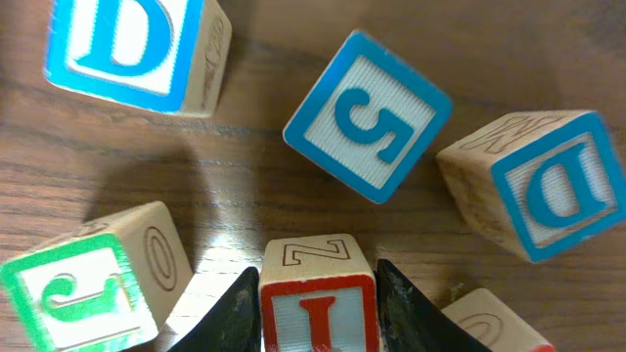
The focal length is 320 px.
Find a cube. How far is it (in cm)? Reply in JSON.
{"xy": [533, 175], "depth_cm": 7.8}
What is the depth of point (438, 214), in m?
0.110
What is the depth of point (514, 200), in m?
0.078
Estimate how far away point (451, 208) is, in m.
0.110
